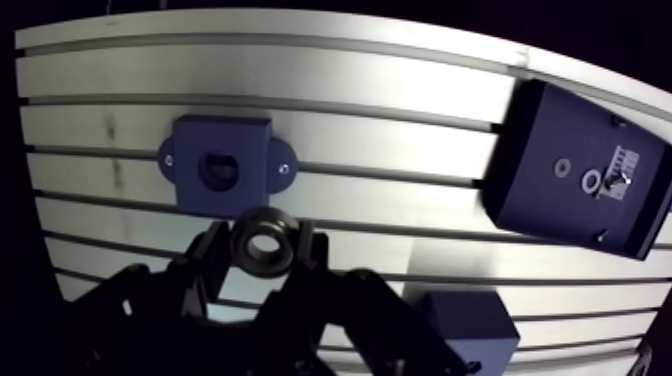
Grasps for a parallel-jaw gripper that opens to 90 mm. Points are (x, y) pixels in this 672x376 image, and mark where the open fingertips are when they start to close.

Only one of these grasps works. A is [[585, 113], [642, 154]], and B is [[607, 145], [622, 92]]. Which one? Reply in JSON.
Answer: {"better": "B", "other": "slips"}

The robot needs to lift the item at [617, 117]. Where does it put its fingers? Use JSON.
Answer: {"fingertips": [[616, 136], [626, 106]]}

